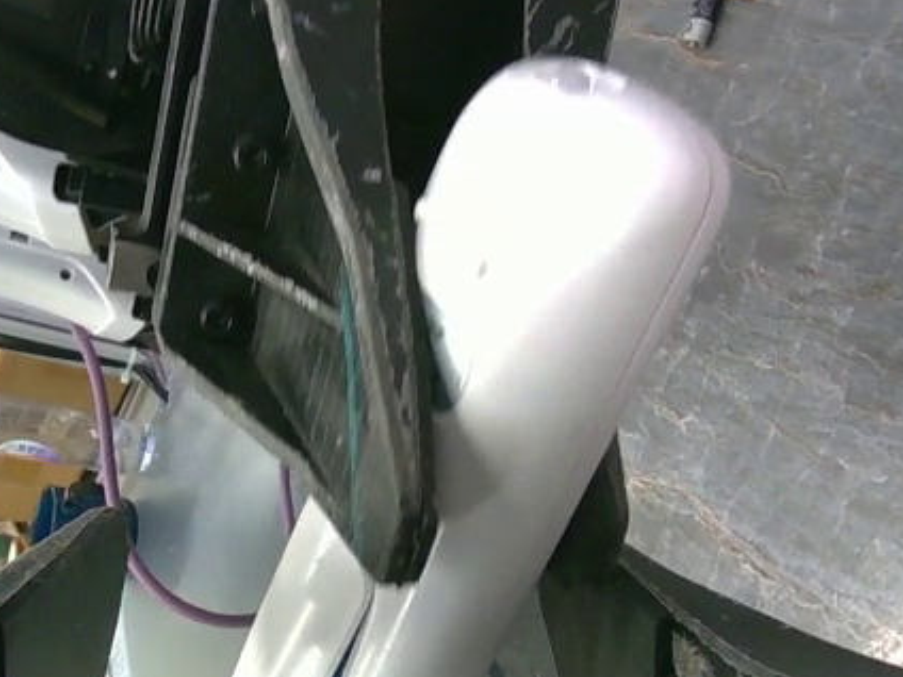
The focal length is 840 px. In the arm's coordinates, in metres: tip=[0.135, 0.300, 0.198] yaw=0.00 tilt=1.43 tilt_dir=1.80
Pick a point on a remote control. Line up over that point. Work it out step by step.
Remote control: at (533, 420)
Where the gripper would land: (870, 619)
Offset right in the image ~ 0.060 m (as if seen from straight overhead; perspective puts the point's pixel left of the landing spot)
Offset up in the image ~ -0.005 m (as if seen from straight overhead; perspective puts the point's pixel above the landing spot)
Image right, in the arm's axes = (cos(yaw), sin(yaw)) = (cos(0.00), sin(0.00)) = (1.000, 0.000)
Image up, in the arm's axes = (-sin(yaw), cos(yaw)) = (0.000, 1.000)
Move = offset right * image right + offset up * image up = 0.060 * (1.000, 0.000) + (-0.005) * (0.000, 1.000) = (0.060, -0.005) m
Goal = tip + move = (0.135, 0.300) + (0.060, -0.005) = (0.195, 0.295) m
Length of the move = sqrt(0.060**2 + (-0.005)**2) = 0.060 m
Lined up before the move (within 0.02 m)? 0.060 >= 0.02, so no
